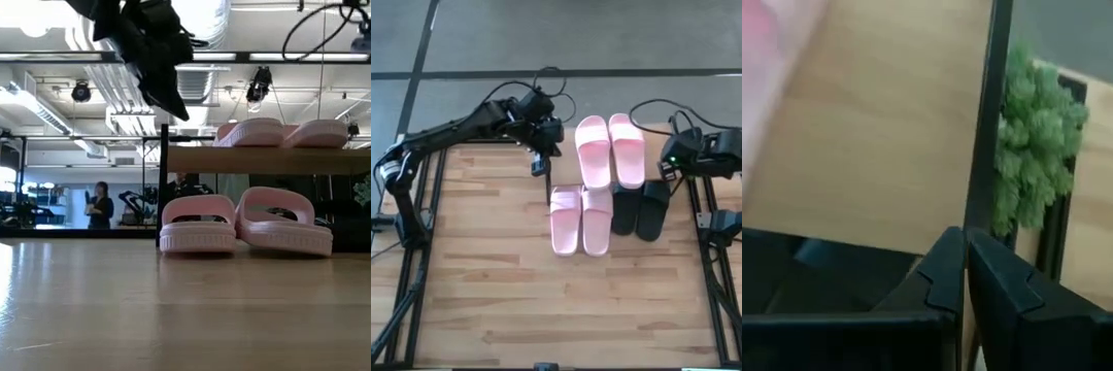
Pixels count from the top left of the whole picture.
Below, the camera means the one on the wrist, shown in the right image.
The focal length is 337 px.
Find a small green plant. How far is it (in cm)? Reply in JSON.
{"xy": [1034, 134], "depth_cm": 23.8}
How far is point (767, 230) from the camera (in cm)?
18.0
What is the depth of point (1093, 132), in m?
0.415
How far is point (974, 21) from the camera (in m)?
0.232
